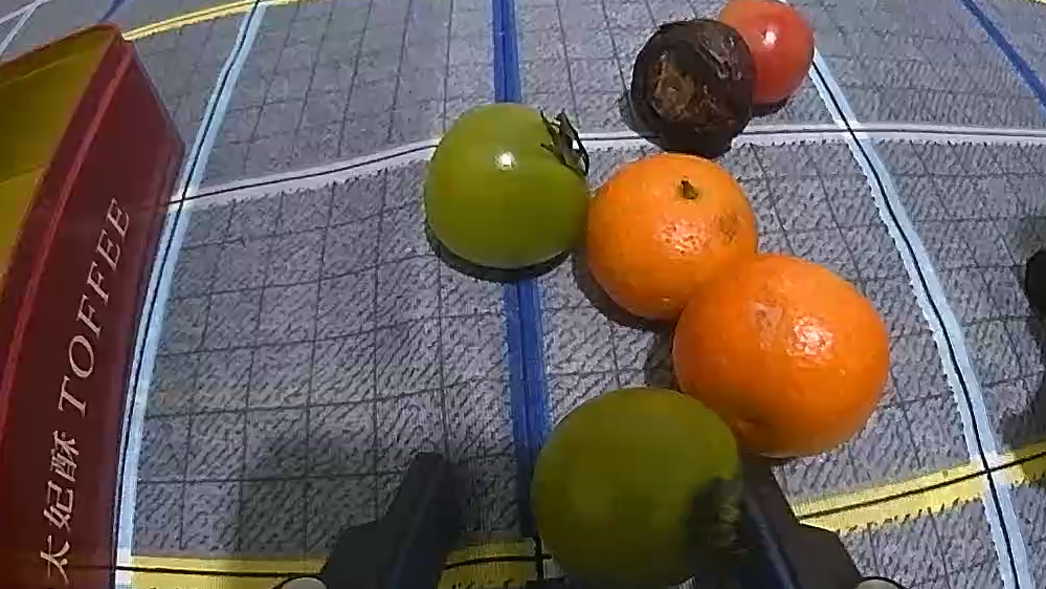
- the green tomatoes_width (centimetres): 3.5
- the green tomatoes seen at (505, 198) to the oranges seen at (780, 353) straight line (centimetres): 6.3
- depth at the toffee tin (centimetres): 10.9
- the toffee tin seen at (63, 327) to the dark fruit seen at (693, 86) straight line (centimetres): 16.4
